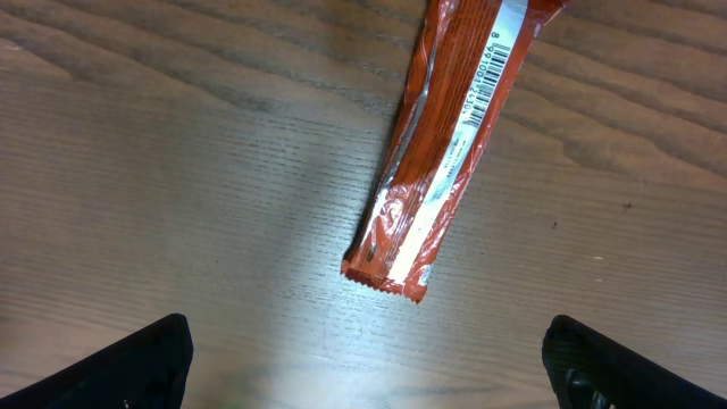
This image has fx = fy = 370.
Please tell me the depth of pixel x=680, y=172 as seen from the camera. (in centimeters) 18.7 cm.
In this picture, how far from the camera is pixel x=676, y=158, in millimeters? 184 mm.
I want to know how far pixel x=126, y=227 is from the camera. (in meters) 0.218 m.
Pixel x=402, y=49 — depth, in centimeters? 16.4 cm.
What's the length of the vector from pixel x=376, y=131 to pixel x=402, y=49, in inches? 1.6 in.
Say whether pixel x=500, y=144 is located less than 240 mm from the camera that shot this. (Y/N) Y.
